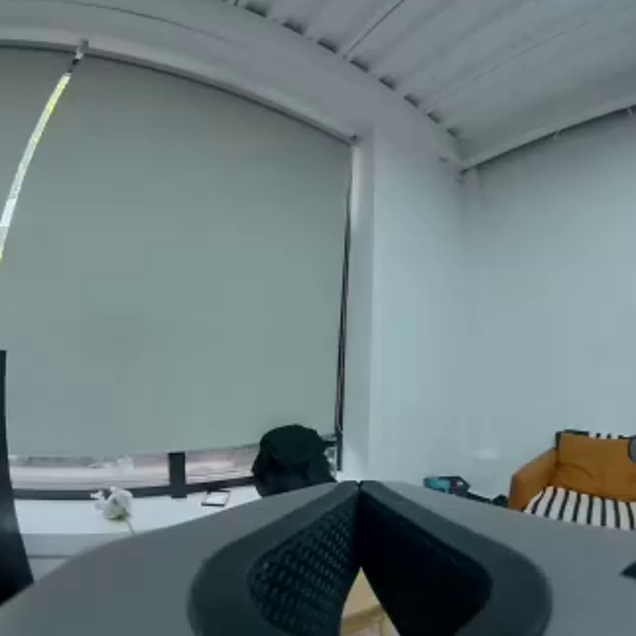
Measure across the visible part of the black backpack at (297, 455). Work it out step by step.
Actual span ≈ 35.1 cm
Edges: (253, 466), (324, 450)
Span in the image = √((324 - 253)² + (466 - 450)²) = 73 px
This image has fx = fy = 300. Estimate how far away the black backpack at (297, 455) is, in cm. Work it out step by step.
Distance = focal length × actual span / span in the image = 300 × 35.1 / 73 = 144.2 cm
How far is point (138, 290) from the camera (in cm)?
108.9
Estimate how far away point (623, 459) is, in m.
1.16
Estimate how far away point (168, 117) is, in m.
1.13
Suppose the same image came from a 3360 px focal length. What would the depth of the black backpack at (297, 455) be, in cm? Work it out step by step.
Distance = focal length × actual span / span in the image = 3360 × 35.1 / 73 = 1615.6 cm
